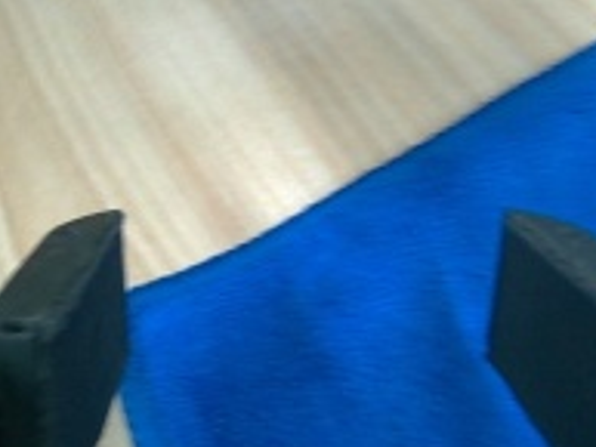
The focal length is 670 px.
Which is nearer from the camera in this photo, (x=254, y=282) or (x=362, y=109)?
(x=254, y=282)

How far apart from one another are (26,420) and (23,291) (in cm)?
1.5

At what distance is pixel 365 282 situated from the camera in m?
0.134

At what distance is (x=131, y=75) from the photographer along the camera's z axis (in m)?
0.163

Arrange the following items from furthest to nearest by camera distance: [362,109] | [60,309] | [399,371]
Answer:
[362,109], [399,371], [60,309]

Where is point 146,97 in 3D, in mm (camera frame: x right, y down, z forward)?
(-37, -31, 159)

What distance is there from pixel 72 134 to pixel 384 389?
3.59 inches

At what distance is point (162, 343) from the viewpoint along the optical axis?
0.422ft

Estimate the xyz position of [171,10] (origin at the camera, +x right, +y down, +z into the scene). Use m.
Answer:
(-0.033, -0.056, 0.172)

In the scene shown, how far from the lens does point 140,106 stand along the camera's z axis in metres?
0.158

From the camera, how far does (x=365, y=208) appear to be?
142mm

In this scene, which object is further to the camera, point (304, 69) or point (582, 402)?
point (304, 69)

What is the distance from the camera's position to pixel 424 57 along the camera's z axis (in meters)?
0.163

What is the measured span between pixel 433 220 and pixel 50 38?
0.351 feet

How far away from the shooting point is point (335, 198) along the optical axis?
144 millimetres

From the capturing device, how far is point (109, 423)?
12.2 cm

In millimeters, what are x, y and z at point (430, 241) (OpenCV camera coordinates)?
(27, 4, 138)

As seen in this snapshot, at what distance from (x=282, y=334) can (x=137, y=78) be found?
0.075 meters

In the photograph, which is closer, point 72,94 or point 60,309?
point 60,309

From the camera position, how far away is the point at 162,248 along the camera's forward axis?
0.462 ft

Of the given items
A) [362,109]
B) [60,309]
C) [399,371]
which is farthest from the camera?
[362,109]

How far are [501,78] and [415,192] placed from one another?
0.127 ft

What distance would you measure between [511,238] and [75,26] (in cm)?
12.8
